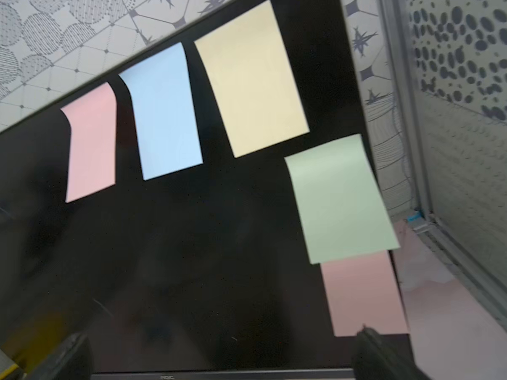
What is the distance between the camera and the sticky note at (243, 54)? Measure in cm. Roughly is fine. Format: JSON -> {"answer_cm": 18}
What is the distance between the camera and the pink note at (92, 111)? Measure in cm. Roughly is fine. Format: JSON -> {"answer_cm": 22}
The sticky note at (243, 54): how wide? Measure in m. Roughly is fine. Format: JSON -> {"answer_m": 0.05}
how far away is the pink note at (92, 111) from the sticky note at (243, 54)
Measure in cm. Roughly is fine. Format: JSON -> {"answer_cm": 13}
